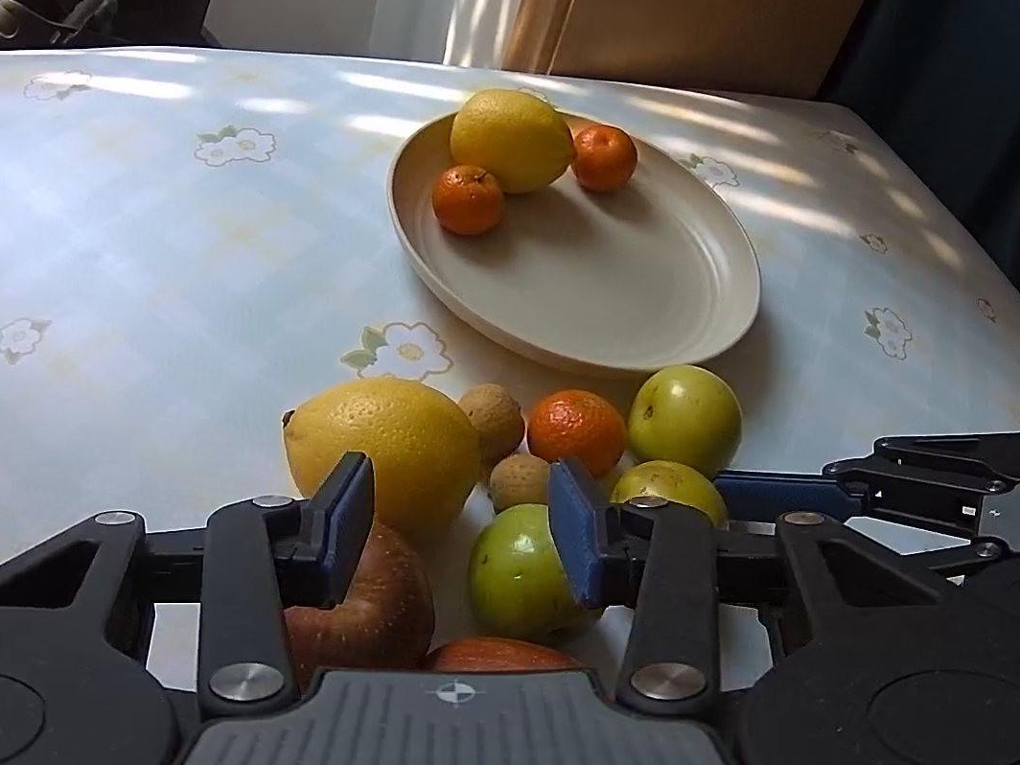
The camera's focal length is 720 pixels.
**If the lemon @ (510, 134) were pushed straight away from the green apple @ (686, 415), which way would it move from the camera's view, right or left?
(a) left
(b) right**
a

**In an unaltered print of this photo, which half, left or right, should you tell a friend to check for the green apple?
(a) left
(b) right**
b

